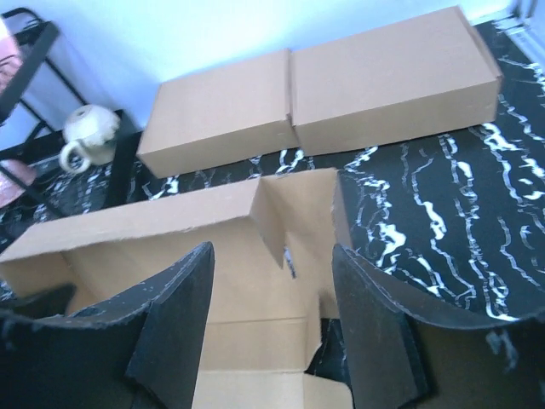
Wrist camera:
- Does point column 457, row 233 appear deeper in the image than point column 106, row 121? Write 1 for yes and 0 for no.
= 0
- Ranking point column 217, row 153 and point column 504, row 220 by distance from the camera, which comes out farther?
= point column 217, row 153
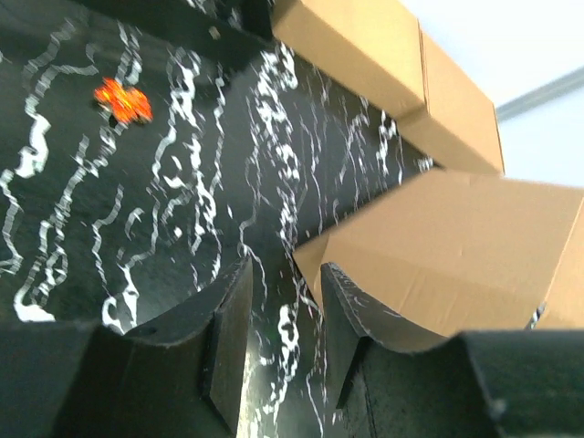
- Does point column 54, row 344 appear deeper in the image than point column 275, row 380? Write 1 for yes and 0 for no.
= 0
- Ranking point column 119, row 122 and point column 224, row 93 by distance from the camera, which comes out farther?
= point column 224, row 93
